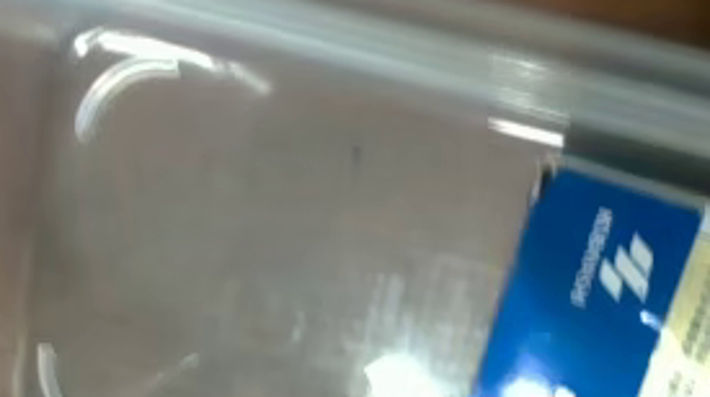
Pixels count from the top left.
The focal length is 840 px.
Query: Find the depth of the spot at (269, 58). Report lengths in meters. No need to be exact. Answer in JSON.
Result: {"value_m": 0.20}
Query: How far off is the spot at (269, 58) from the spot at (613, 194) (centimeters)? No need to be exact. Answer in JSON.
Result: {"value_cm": 9}
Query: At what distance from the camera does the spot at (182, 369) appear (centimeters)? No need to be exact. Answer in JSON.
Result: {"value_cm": 21}
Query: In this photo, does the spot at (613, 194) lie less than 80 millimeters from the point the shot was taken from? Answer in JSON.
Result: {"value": false}
